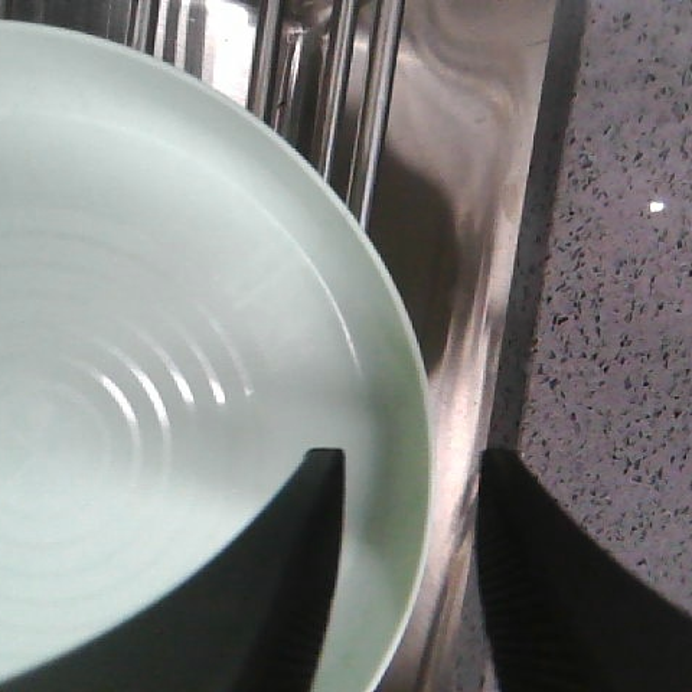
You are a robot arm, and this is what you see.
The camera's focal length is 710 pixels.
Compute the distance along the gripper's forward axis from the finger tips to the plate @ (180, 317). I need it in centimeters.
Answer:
about 5.8 centimeters
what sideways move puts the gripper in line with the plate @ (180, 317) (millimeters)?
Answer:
left: 55 millimeters
